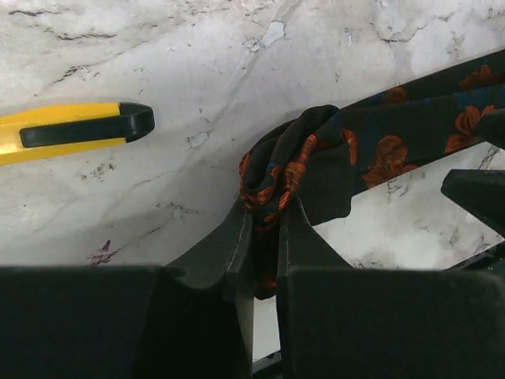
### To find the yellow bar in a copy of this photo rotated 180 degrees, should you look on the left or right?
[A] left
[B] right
[B]

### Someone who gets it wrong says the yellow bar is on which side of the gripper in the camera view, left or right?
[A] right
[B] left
[A]

